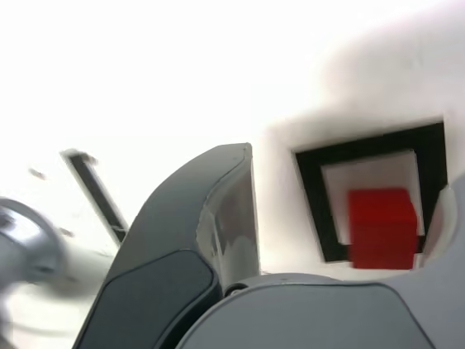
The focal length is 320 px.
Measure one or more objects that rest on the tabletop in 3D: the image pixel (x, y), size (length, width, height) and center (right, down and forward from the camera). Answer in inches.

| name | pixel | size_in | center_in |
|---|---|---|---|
| red cube | [383, 231] | [1.6, 1.6, 1.5] | [4.0, 1.4, 8.7] |

